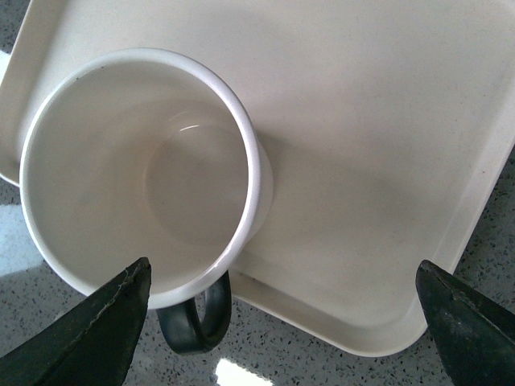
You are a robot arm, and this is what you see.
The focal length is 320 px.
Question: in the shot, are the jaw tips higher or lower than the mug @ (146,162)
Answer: lower

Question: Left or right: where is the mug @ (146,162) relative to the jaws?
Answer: left

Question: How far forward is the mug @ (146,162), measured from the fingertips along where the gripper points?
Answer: 0.105 metres

